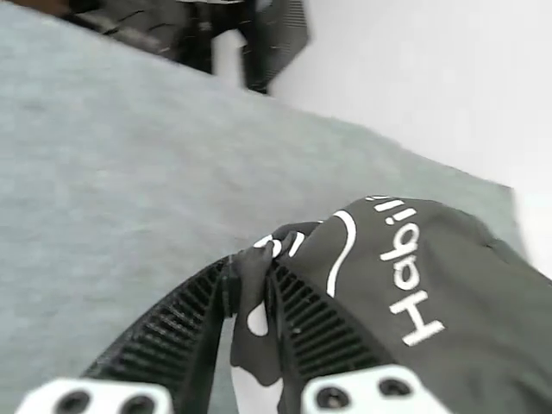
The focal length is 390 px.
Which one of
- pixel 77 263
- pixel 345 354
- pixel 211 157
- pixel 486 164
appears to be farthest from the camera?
pixel 486 164

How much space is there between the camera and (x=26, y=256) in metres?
0.241

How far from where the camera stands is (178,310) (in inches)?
4.08

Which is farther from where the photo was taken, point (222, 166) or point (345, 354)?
point (222, 166)

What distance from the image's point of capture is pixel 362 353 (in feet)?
0.291

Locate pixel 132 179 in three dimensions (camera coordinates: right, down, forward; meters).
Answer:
(-0.111, -0.023, 0.305)

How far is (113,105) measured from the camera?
315mm

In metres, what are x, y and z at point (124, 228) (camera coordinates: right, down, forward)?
(-0.109, 0.014, 0.283)

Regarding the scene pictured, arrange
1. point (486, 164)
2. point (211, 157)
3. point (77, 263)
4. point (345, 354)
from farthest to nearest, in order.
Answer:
point (486, 164) → point (211, 157) → point (77, 263) → point (345, 354)

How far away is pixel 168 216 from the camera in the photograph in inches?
12.08

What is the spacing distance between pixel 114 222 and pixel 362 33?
2.595 feet

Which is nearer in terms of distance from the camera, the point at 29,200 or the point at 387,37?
the point at 29,200

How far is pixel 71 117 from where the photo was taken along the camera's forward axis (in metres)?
0.292

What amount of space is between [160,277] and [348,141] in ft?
0.866

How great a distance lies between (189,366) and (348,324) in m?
0.039

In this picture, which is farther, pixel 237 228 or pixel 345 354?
pixel 237 228

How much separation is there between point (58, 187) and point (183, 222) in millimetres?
90

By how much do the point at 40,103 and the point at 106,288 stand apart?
0.143m

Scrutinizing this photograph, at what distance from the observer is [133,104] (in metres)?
0.324

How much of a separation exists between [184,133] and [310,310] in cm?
27.3

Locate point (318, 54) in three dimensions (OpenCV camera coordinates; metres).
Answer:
(0.111, -0.392, 0.994)

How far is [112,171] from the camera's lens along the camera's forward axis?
29.9 centimetres

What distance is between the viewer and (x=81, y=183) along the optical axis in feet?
0.923
